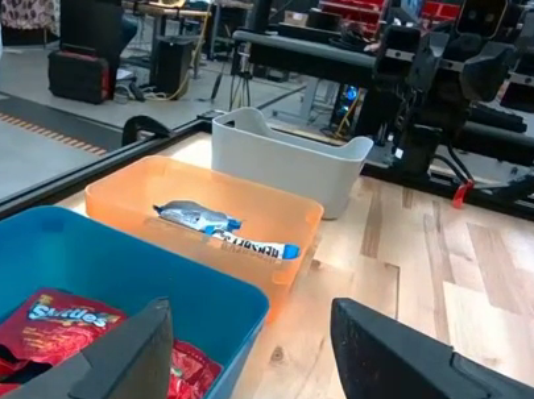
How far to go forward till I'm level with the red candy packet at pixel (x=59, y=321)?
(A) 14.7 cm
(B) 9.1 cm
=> (A) 14.7 cm
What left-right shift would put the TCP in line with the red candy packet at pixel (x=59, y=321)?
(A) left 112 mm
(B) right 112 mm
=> (A) left 112 mm
